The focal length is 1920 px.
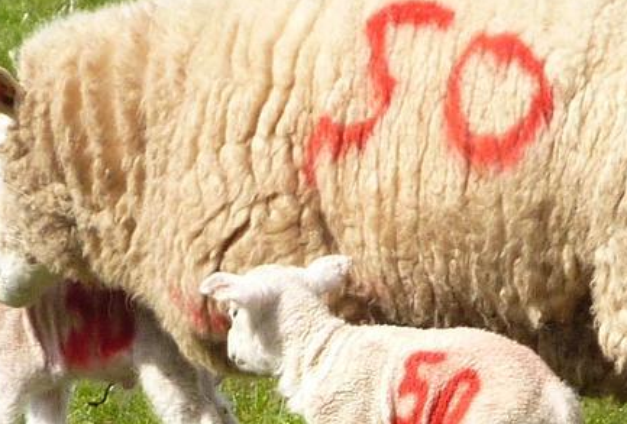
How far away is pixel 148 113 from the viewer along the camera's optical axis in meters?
5.52

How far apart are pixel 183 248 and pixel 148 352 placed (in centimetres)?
48

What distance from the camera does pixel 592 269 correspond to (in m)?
4.81

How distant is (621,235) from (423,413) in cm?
66

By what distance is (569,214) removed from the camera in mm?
4794

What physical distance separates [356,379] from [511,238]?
1.78 ft

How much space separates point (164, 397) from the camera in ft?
18.3

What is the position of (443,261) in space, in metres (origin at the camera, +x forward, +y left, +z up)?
(4.99, -0.34, -0.13)

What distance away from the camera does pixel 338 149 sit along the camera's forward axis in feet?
16.8

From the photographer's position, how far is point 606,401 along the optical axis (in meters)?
6.83

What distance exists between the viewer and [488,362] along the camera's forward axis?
4.56 m

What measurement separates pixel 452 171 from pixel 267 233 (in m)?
0.59

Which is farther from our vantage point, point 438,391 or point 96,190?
point 96,190

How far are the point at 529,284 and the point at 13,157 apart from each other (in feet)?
5.54

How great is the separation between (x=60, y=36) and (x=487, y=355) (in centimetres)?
189

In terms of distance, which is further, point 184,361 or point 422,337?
point 184,361

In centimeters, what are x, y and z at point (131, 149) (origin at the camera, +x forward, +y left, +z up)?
(556, 52, 18)

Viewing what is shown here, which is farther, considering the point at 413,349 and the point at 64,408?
the point at 64,408

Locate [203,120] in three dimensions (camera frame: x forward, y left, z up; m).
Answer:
(5.40, 0.31, 0.25)

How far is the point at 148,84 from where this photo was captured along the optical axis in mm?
5541

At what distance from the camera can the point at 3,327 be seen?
5.66 meters
